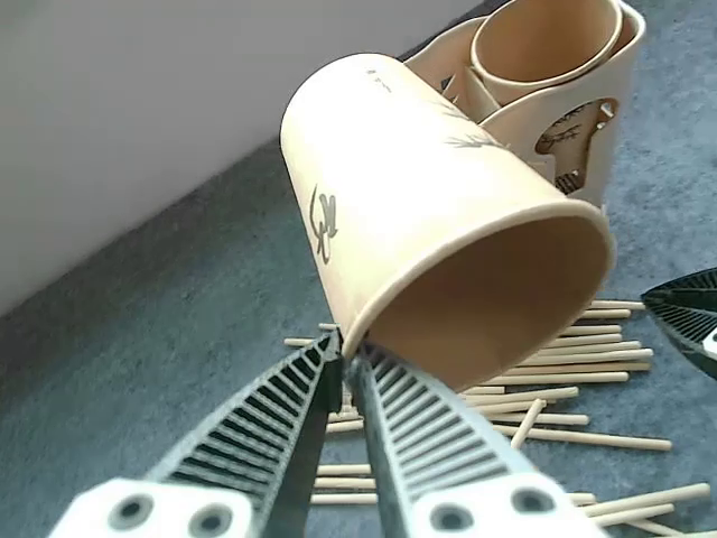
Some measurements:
Q: The surface at (31, 204): less than 600 millimeters from camera?
A) Yes
B) No
A: A
Q: From the camera, how far is the surface at (501, 137)?
A) 182 millimeters
B) 369 millimeters
C) 260 millimeters
A: C
Q: what is distance of the surface at (164, 156) to the camera
A) 507 millimeters
B) 315 millimeters
A: A
Q: At what distance from the camera does the surface at (341, 28) appear?
A) 503 millimeters
B) 769 millimeters
A: A
Q: Depth to the surface at (340, 456), please.
A) 346 millimeters
B) 705 millimeters
C) 170 millimeters
D) 1436 millimeters
A: A
Q: From where this photo was taken, how far away is the surface at (603, 335)?
A) 327 millimeters
B) 225 millimeters
A: A
Q: What's the depth of the surface at (158, 150) in this frame?
A) 500 millimeters
B) 988 millimeters
A: A
